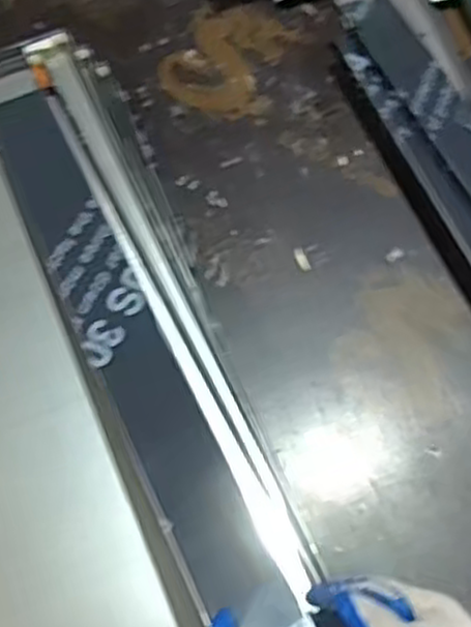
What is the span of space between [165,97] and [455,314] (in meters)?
0.40

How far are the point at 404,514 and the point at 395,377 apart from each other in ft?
0.45

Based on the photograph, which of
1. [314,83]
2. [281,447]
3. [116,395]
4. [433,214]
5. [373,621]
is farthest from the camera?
[314,83]

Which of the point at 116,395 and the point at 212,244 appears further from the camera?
the point at 212,244

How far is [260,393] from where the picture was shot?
2.529 ft

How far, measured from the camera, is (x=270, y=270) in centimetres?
83.0

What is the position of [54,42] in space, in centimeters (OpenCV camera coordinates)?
(-19.3, -28.7, 84.0)

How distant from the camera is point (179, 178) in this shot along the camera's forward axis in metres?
0.86

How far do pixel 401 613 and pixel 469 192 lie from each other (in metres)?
0.45

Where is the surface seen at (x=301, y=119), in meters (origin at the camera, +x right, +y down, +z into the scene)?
(0.074, -0.217, 0.898)

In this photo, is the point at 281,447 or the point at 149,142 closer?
the point at 281,447

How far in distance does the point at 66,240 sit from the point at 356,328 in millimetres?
305

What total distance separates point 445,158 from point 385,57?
13.6 centimetres

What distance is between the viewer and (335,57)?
91.2 cm

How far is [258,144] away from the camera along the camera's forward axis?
88.5 cm

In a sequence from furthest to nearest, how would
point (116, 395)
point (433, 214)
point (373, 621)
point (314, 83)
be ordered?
point (314, 83) > point (433, 214) > point (116, 395) > point (373, 621)

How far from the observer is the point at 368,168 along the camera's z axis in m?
0.88

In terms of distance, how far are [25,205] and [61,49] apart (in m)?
0.19

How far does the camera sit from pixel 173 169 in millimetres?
863

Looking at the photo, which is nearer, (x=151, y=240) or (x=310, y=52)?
(x=151, y=240)

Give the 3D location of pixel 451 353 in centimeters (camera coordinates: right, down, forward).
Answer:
(21.5, 4.0, 79.5)

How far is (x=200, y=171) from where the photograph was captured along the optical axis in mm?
867

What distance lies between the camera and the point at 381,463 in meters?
0.75
